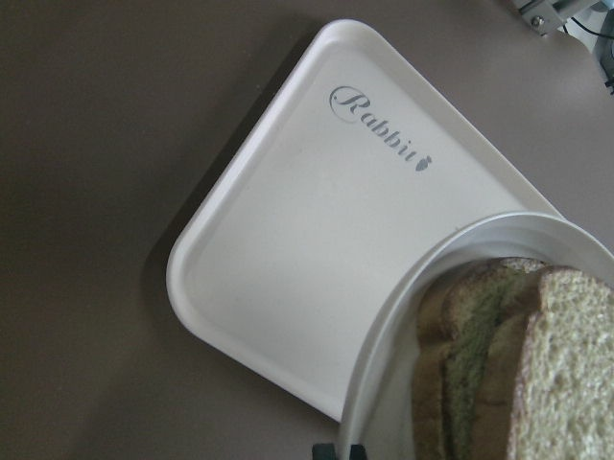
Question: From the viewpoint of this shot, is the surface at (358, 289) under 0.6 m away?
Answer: Yes

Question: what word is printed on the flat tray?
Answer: rabbit

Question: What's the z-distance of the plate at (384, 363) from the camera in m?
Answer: 0.184 m

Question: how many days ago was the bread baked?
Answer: can't tell from the photo

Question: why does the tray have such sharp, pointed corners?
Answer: the tray's corners are actually rounded, not sharp.

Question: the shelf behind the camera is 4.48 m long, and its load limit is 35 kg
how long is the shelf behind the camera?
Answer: 4.48 m

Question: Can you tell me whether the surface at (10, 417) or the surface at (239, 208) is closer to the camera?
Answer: The surface at (10, 417)

